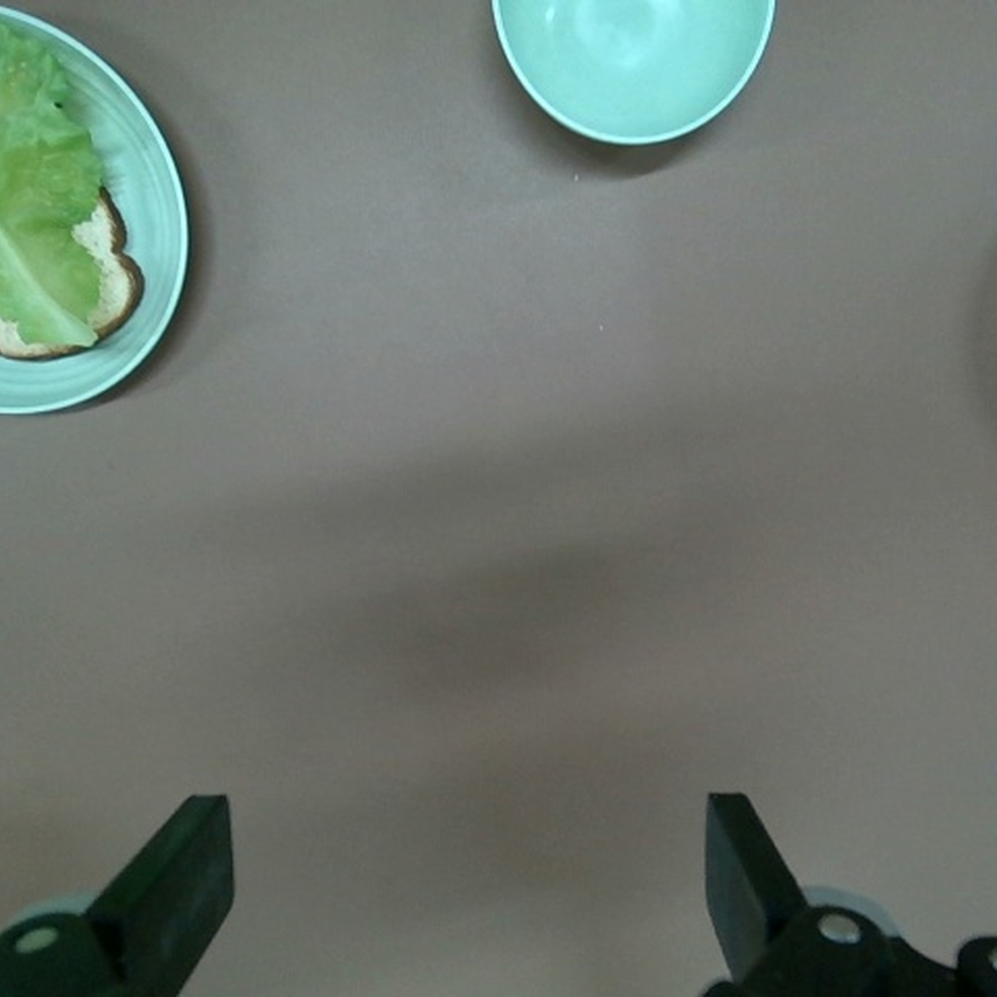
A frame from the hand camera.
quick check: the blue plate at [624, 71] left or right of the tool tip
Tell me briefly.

Going by the photo, right.

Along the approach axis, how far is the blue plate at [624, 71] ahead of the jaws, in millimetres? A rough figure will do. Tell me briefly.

Still 275 mm.

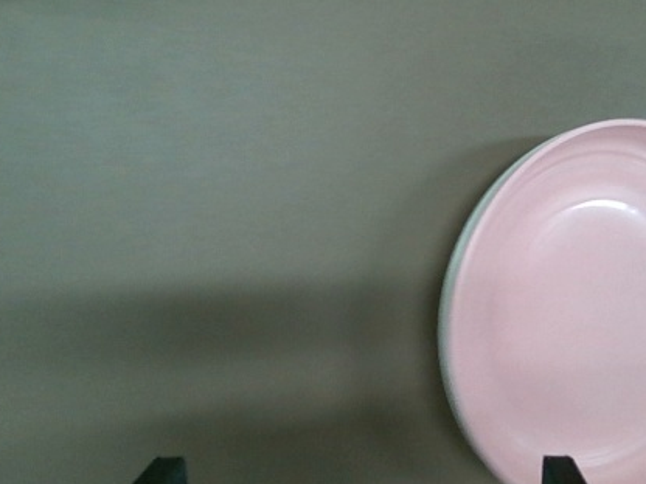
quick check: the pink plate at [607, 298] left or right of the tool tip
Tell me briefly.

Going by the photo, right.

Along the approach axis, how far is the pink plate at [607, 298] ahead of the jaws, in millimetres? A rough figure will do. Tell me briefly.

Still 159 mm.

